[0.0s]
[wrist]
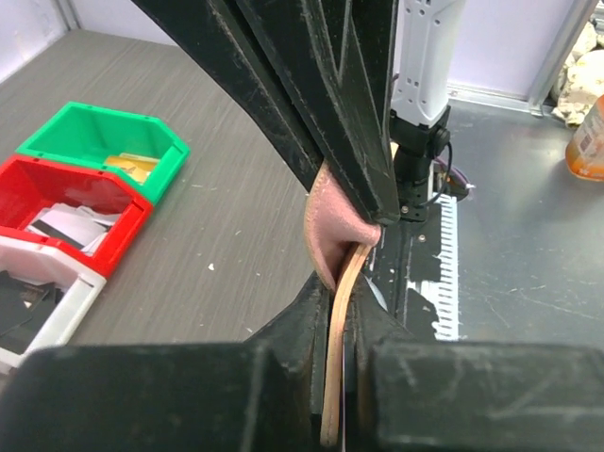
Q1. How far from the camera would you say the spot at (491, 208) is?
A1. 62.5 centimetres.

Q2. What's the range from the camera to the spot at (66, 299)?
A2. 47.0 centimetres.

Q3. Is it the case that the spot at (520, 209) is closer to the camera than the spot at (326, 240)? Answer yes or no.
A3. No.

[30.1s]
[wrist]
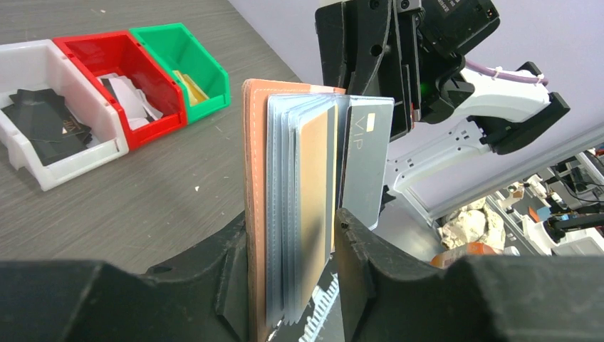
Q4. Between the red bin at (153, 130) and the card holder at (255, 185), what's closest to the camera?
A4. The card holder.

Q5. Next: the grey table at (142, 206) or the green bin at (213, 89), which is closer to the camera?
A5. The grey table.

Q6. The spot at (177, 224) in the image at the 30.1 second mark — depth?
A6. 48.6 centimetres.

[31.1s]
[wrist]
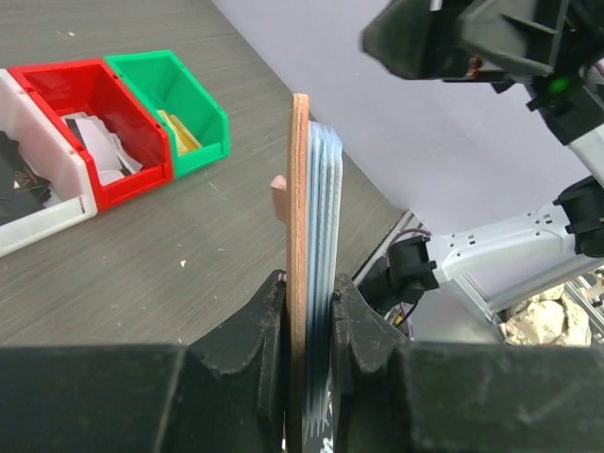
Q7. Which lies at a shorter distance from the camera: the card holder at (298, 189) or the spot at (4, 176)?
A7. The card holder at (298, 189).

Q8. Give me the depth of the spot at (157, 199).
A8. 57.8 centimetres.

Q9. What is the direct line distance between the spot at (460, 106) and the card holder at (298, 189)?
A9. 79.0 centimetres.

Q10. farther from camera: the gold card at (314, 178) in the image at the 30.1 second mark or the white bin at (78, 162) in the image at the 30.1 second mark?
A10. The white bin.

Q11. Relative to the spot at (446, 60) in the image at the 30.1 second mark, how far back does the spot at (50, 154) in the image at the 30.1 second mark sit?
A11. 12.5 centimetres.

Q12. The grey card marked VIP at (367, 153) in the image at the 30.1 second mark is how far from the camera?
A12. 18.5 centimetres.

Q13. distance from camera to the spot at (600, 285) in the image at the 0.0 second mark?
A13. 53.7 centimetres.

